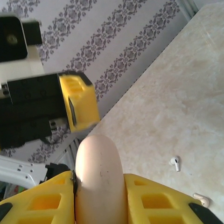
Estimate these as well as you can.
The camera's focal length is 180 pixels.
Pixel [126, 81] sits 81 centimeters from the camera.
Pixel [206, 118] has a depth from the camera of 43 centimeters.
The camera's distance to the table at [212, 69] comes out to 50 centimeters.
